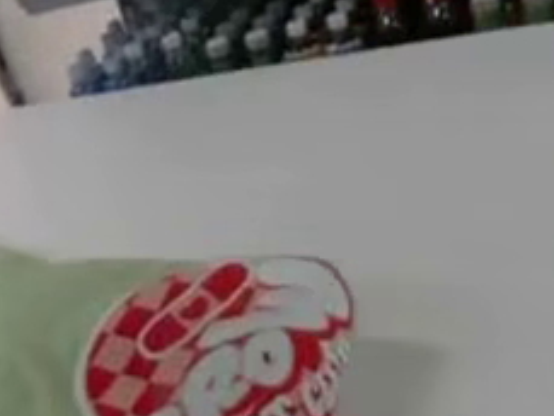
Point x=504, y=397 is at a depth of 23.6 cm.
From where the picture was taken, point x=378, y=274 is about 30.4 cm away.
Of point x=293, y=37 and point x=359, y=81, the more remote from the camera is point x=293, y=37.
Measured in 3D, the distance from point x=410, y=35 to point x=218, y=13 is 40.3 cm.
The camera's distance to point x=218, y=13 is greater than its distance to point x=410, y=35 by 25.3 cm.
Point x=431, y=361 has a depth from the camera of 25.7 cm.
